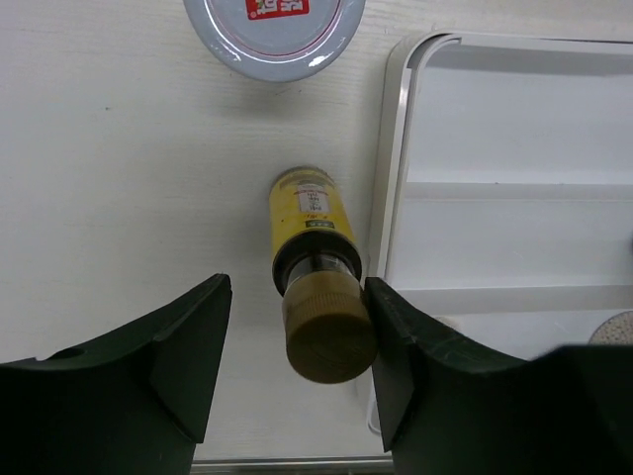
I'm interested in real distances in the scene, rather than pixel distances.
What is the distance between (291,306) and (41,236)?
208 mm

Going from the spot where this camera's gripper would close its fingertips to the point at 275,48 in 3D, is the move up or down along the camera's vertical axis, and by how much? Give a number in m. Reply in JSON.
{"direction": "up", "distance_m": 0.083}

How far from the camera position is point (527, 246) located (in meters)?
0.273

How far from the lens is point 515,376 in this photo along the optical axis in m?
0.042

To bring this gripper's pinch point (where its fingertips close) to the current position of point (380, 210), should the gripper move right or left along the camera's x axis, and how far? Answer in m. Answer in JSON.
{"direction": "right", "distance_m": 0.048}

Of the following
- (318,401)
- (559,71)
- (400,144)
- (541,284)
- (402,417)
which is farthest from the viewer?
(318,401)

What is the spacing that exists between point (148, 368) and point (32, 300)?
0.248 m

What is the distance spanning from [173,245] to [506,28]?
242 millimetres

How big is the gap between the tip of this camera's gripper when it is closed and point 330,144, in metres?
0.120

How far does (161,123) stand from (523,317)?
0.964 feet

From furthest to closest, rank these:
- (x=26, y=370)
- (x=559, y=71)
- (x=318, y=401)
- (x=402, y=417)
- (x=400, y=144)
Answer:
1. (x=318, y=401)
2. (x=559, y=71)
3. (x=400, y=144)
4. (x=402, y=417)
5. (x=26, y=370)

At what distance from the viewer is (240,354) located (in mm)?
300

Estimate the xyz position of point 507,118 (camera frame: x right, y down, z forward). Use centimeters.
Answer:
(12.1, -7.5, 23.4)

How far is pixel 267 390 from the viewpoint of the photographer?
316 millimetres

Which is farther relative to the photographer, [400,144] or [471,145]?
[471,145]

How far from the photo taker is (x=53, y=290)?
0.265 metres

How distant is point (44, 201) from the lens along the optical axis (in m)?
0.240

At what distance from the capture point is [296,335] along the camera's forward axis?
11.8 cm

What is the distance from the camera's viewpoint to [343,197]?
0.835 ft

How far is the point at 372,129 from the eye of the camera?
23.8 centimetres

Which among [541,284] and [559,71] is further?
[541,284]

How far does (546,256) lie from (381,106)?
164 mm

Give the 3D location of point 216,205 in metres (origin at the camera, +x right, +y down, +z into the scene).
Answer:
(-0.060, -0.023, 0.250)

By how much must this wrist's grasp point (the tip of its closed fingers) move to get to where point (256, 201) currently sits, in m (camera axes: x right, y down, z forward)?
(-0.028, -0.042, 0.101)

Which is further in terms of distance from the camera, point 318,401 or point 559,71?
point 318,401

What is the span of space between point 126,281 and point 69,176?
7.7cm

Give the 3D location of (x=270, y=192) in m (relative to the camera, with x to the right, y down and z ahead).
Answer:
(-0.025, -0.031, 0.248)
